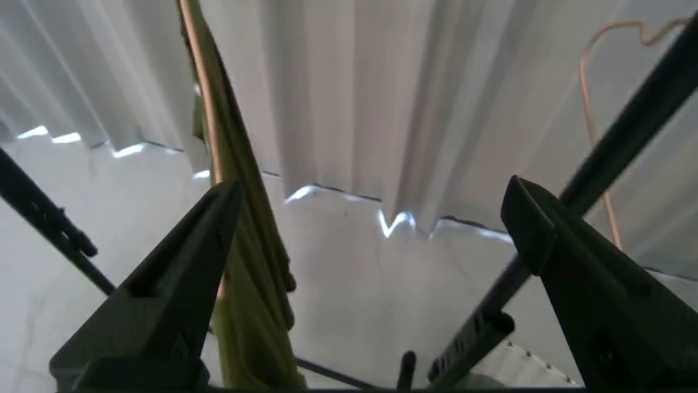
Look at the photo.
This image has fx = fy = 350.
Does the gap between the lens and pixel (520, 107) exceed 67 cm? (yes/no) Yes
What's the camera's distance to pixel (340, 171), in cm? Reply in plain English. The distance from the camera to pixel (340, 171) is 136.5 cm.
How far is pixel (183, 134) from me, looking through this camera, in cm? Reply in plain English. Pixel (183, 134) lies at roughly 134.3 cm from the camera.
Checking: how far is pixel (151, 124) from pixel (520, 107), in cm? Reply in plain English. The estimated distance from pixel (520, 107) to pixel (151, 124) is 144.3 cm.
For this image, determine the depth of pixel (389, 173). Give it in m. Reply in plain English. In camera coordinates, pixel (389, 173) has a depth of 1.227 m.
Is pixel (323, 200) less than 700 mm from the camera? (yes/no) No
